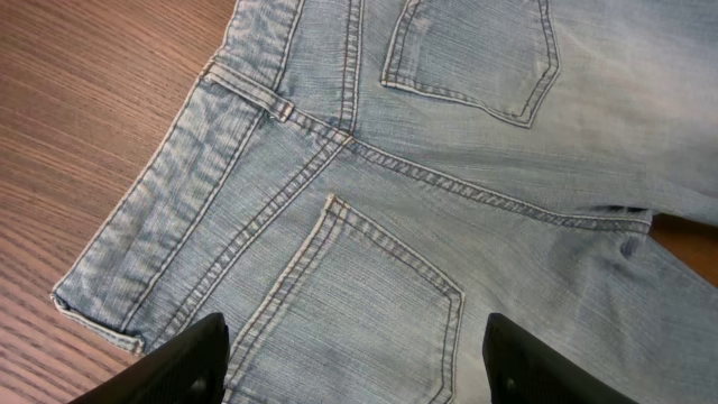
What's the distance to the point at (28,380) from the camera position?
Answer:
The point at (28,380) sits about 0.194 m away.
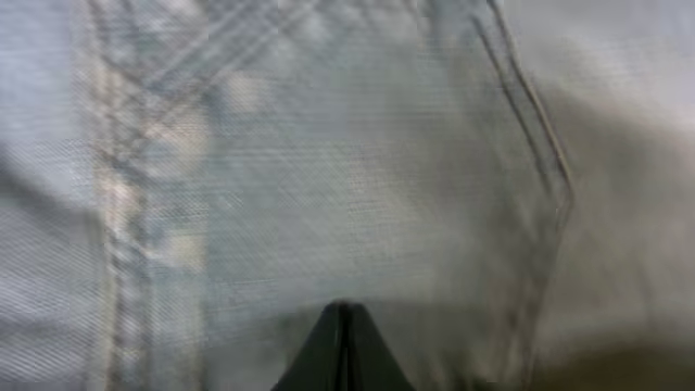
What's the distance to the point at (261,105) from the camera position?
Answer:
The point at (261,105) sits about 0.097 m away.
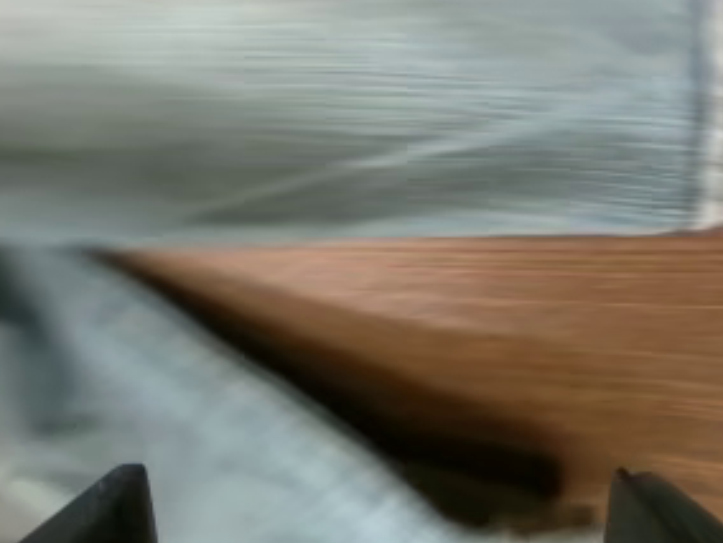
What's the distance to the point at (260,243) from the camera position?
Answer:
The point at (260,243) sits about 0.246 m away.
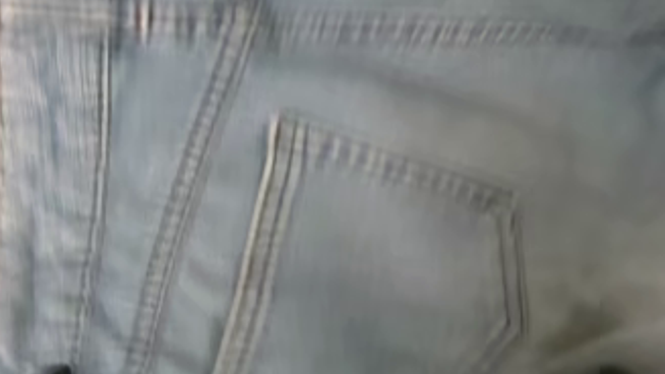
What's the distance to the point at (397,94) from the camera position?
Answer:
The point at (397,94) sits about 0.269 m away.
